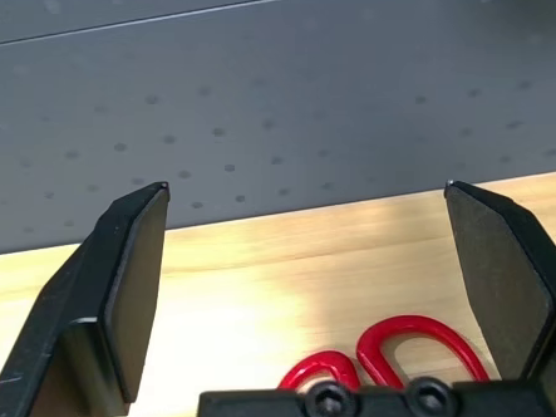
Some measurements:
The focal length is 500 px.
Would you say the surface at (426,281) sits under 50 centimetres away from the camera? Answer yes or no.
Yes.
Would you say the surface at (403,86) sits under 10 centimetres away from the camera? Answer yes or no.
No.
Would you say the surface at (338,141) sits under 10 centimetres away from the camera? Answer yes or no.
No.
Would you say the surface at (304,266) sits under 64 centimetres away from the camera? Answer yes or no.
Yes.
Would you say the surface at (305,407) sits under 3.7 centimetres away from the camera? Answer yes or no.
No.
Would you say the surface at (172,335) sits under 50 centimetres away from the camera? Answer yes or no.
Yes.
